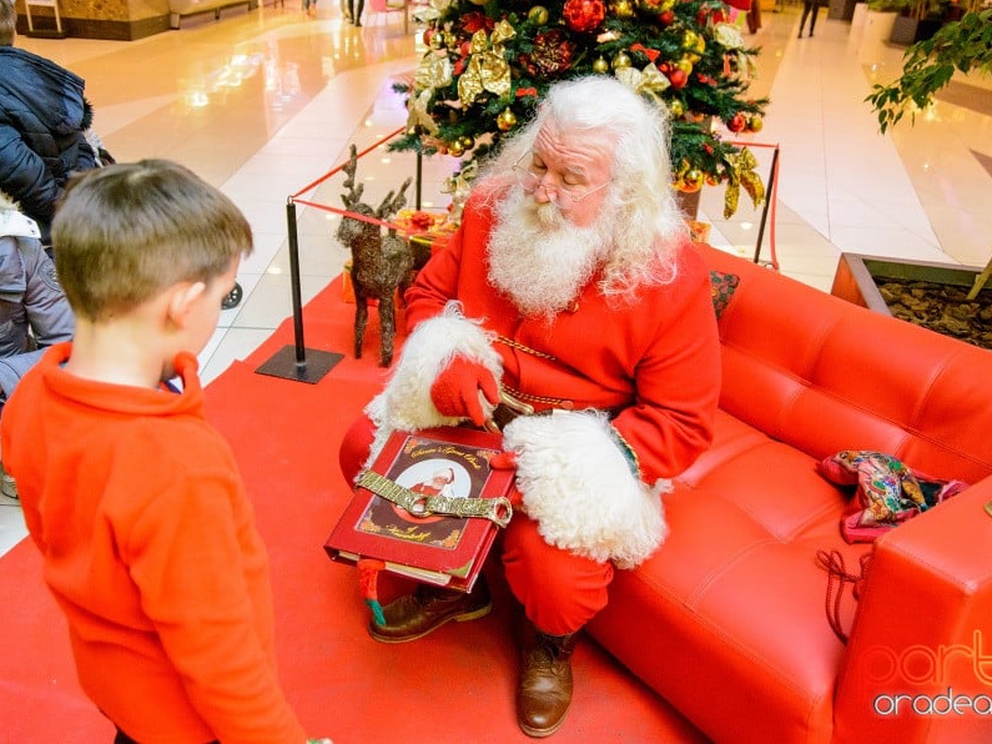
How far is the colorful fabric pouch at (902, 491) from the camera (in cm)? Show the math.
Endpoints: (828, 482), (964, 483)
Actual span ≈ 34.3 cm
Apparent span = √((964 − 828)² + (483 − 482)²) = 136 px
Focal length ≈ 790 px
Depth = focal length × actual span / apparent span = 790 × 34.3 / 136 = 199.2 cm
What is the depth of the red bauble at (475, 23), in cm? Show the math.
Endpoints: (460, 22), (493, 22)
Actual span ≈ 13.4 cm
Apparent span = 493 − 460 = 33 px
Depth = focal length × actual span / apparent span = 790 × 13.4 / 33 = 320.8 cm
